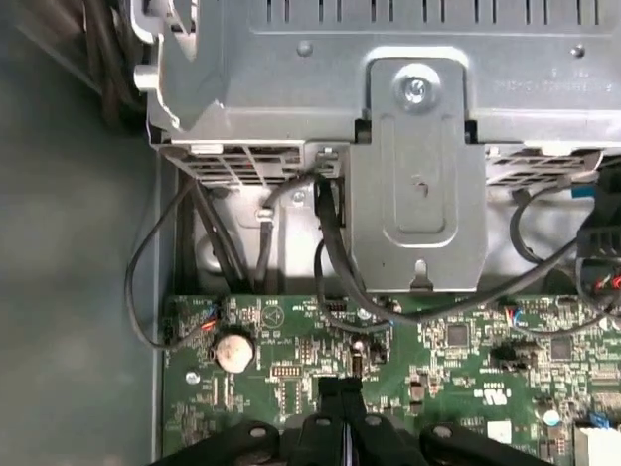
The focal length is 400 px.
how far between the round battery at pixel x=233, y=349 and point x=97, y=278
A rough figure will do. Don't use digits.
Answer: eight centimetres
In three-dimensional space, how far apart are the green board at pixel x=290, y=340 and point x=505, y=230? A rough figure will do. Don't use digits.
Answer: fourteen centimetres
Estimate the distance from the camera to point x=97, y=278. A rough figure will do. Don't use digits.
Answer: fifteen centimetres
What is the depth value of the green board at pixel x=290, y=340? A rough figure will do. Don't use digits.
Answer: twenty-two centimetres
What's the z-distance of point x=506, y=360 from the camera? A rough figure will do. Don't use digits.
Answer: twenty-one centimetres
how far away is the round battery at pixel x=233, y=349 from the camera in this shot
A rough figure will do. Don't use digits.
Answer: twenty-one centimetres
